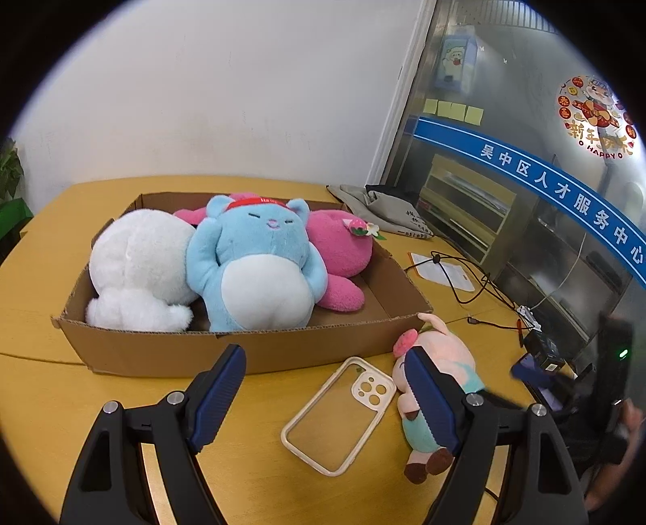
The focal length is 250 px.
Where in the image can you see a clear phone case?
(339, 412)

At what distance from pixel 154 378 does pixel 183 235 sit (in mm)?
165

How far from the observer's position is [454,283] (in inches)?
22.58

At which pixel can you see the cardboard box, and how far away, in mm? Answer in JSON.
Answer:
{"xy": [250, 347], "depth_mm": 220}

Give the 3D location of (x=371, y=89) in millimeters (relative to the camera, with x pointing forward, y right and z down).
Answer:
(786, 194, -782)

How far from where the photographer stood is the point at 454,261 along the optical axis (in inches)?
27.47

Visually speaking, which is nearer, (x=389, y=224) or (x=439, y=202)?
(x=389, y=224)

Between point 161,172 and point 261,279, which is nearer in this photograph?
point 261,279

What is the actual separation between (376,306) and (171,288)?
0.316m

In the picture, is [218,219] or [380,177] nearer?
[218,219]

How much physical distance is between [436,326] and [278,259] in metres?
0.200

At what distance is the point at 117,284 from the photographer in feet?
0.607

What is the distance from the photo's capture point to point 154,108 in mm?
545

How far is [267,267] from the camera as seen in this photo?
245 millimetres

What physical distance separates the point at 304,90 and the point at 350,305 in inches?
32.30

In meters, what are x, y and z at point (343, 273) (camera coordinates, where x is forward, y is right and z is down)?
(0.396, 0.031, -0.009)

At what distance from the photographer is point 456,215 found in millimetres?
825

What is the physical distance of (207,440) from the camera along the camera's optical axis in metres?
0.064

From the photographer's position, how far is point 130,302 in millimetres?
189
